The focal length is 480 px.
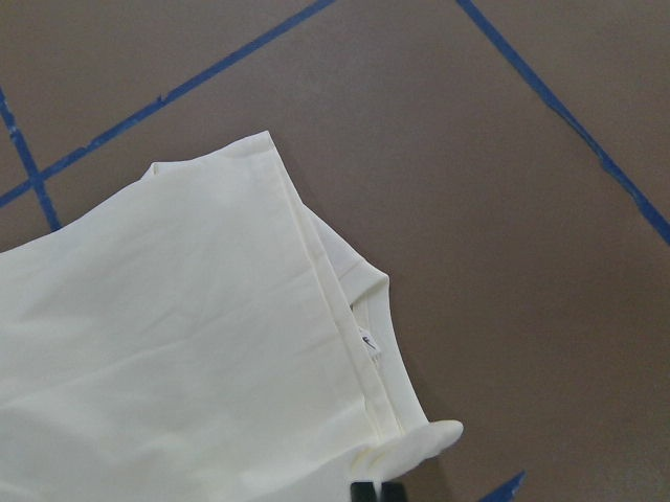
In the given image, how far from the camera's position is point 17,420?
1.145 ft

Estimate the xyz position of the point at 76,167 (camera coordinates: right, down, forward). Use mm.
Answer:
(-222, -70, 415)

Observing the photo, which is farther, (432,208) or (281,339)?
(432,208)

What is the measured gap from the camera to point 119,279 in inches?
14.69

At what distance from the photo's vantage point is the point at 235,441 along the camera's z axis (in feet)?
1.075

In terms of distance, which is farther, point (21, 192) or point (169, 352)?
point (21, 192)

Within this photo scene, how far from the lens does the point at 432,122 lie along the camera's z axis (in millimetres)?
381

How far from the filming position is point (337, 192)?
37.6 cm

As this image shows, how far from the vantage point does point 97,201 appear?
15.87 inches

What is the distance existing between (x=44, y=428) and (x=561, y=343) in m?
0.367

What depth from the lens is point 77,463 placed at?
33.6cm

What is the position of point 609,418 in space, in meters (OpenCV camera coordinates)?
(0.175, 0.109, 0.309)

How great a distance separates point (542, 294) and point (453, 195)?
95 millimetres

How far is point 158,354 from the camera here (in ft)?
1.157

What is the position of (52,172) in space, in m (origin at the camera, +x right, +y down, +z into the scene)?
(-0.244, -0.067, 0.417)

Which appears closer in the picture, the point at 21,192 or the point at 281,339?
the point at 281,339

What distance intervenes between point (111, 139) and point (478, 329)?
1.112ft

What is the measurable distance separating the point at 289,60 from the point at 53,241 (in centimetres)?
24.5

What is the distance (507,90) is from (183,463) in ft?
1.193

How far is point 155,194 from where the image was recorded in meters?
0.382

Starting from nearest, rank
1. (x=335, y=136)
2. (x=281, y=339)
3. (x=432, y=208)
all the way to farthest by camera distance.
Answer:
(x=281, y=339) → (x=432, y=208) → (x=335, y=136)

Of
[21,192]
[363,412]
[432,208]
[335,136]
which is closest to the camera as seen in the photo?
[363,412]

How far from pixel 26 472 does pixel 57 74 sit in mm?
339
